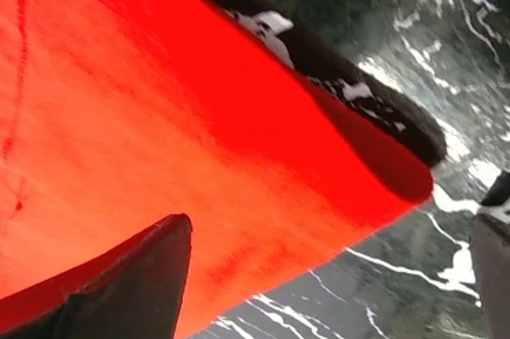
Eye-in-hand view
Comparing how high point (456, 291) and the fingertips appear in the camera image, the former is lower.
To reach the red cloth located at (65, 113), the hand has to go left.
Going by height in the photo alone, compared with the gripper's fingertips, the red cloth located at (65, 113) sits higher.
